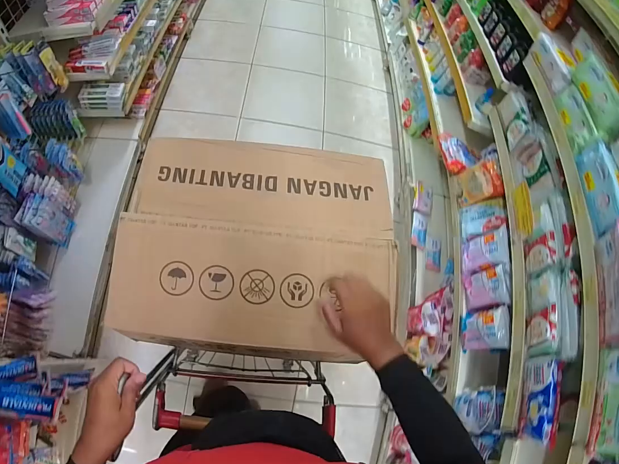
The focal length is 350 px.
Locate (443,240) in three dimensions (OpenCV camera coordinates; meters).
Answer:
(0.603, 0.027, 1.462)

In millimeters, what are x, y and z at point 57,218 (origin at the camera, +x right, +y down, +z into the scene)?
(-861, -67, 965)

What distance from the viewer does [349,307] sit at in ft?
1.487

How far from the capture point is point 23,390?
0.414 metres

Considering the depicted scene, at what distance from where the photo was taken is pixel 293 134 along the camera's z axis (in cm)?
166.6

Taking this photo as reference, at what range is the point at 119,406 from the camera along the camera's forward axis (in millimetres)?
293

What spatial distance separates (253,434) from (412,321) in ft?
3.050

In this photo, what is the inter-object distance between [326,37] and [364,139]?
0.892m

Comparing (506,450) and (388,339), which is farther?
(506,450)

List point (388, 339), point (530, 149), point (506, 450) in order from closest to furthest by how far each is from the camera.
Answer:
1. point (388, 339)
2. point (506, 450)
3. point (530, 149)

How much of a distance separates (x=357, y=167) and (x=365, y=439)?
113.6 cm

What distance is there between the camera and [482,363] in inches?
38.31

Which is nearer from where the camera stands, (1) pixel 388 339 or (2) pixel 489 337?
(1) pixel 388 339

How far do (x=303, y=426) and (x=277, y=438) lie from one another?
1.51 inches

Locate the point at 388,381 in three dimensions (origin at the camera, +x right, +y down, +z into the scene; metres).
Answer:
(0.114, 0.194, 0.425)

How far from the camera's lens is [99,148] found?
1.267m

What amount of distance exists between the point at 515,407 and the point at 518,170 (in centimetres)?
61.1

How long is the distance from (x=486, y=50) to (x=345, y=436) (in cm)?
154.0

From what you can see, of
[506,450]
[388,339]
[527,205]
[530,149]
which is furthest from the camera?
[530,149]

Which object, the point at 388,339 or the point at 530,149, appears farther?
the point at 530,149

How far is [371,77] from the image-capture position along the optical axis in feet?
6.712

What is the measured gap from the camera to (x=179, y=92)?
168.7 centimetres

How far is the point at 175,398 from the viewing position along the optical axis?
1072mm
